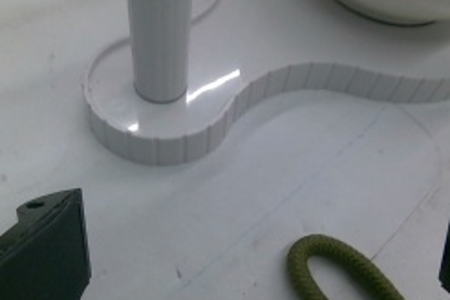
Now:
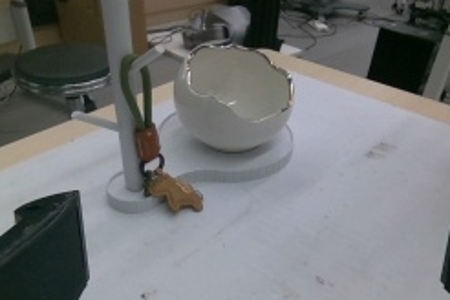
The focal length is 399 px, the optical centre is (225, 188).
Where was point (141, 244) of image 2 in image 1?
[168, 276]
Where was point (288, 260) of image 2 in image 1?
out of view
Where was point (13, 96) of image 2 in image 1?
out of view
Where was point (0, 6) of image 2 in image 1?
out of view
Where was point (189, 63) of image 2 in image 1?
out of view
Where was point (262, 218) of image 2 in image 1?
out of view
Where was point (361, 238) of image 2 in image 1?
out of view
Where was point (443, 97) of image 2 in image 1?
out of view
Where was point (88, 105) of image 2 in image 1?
out of view
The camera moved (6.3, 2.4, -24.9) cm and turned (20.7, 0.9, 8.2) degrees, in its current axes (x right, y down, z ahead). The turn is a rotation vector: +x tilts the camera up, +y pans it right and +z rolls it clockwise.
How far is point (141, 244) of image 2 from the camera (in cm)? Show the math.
Same point in image 1: (168, 276)
Lens distortion: small
Without the rotation = (168, 276) rotated by (-20.7, -0.9, -8.2) degrees = (178, 458)
Parallax in y = 458 − 244 = 214 px
Pixels from centre = 458 − 188 = 270 px
Depth = (focal length × move down − pixels from centre × move ahead) ÷ parallax = (399 × 2.4 − 270 × (-24.9)) ÷ 214 = (957.6 − (-6723)) ÷ 214 = 7680.6 ÷ 214 = 35.9 cm
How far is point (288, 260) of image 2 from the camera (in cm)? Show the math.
Same point in image 1: out of view, so can't triangulate
Estimated depth ≈ 35.1 cm
